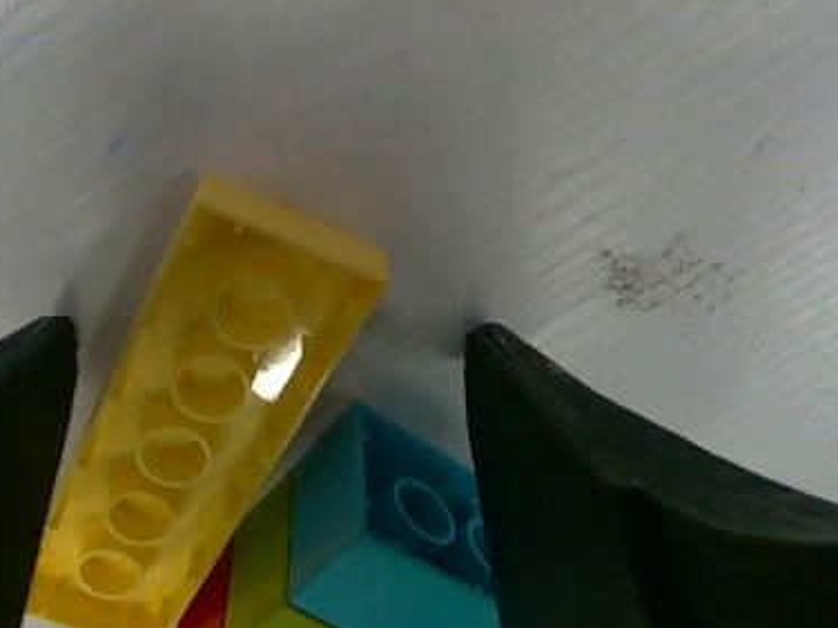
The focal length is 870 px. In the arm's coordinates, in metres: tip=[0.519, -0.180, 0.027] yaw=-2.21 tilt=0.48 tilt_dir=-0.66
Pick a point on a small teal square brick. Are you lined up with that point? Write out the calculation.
Small teal square brick: at (386, 528)
Spot straight below the gripper: (263, 340)
Offset right in the image: about 0.018 m
Offset up in the image: about -0.016 m
Image right, in the arm's axes = (cos(yaw), sin(yaw)) = (cos(-2.21), sin(-2.21)) = (-0.597, -0.803)
Image up, in the arm's axes = (-sin(yaw), cos(yaw)) = (0.803, -0.597)
Move = offset right * image right + offset up * image up = 0.018 * (-0.597, -0.803) + (-0.016) * (0.803, -0.597) = (-0.024, -0.005) m
New position = tip + move = (0.519, -0.180) + (-0.024, -0.005) = (0.495, -0.185) m
Distance to move = sqrt((-0.024)^2 + (-0.005)^2) = 0.025 m
Lined up (within 0.02 m)? 0.025 >= 0.02, so no
